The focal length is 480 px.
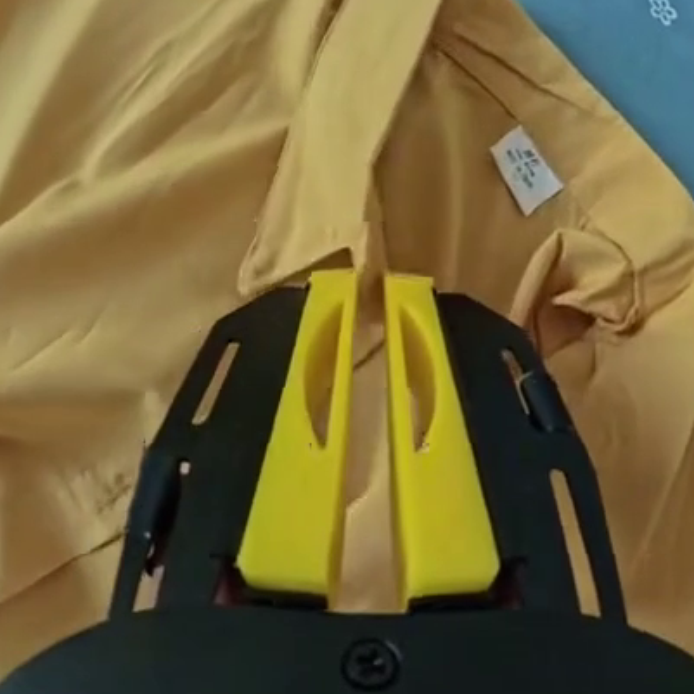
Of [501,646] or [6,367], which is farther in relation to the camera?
[6,367]

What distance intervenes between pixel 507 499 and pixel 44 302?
0.213 m

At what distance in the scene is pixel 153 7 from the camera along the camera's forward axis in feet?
0.669

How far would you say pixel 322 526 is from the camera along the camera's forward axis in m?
0.068

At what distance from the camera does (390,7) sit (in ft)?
0.635

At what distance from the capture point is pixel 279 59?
0.211 metres

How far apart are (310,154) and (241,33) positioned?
3.25 inches

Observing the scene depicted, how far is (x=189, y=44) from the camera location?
20.5 centimetres

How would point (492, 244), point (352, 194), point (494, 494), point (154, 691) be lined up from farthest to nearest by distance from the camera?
point (492, 244) → point (352, 194) → point (494, 494) → point (154, 691)

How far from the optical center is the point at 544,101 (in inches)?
8.90

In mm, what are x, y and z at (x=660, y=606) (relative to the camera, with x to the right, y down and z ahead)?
(187, 165, 238)

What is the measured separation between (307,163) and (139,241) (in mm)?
85

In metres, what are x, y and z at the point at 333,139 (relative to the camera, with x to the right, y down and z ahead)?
(-0.007, -0.089, 0.196)

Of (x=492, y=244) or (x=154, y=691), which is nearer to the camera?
(x=154, y=691)

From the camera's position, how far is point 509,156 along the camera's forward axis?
0.232 metres

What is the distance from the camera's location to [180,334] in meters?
0.216

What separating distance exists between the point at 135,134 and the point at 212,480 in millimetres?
200

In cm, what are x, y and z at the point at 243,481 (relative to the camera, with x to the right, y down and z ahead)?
(-1.6, 2.1, 7.3)

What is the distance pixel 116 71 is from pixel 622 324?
28.7 centimetres

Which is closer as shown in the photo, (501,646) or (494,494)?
(501,646)

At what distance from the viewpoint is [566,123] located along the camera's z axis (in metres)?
0.226

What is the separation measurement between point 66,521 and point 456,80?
0.304 metres

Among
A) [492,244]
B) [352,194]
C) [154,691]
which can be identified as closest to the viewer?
[154,691]
